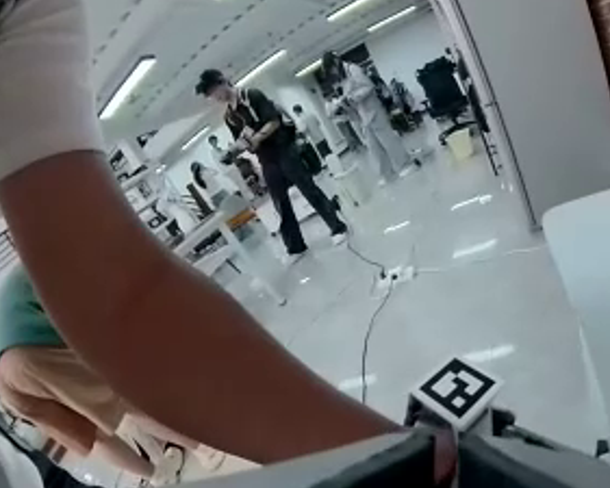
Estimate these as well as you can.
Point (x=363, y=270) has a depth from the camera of 7 feet.
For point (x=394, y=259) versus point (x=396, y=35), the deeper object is point (x=396, y=35).
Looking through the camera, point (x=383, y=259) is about 7 feet away.
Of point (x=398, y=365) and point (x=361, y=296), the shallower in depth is point (x=398, y=365).
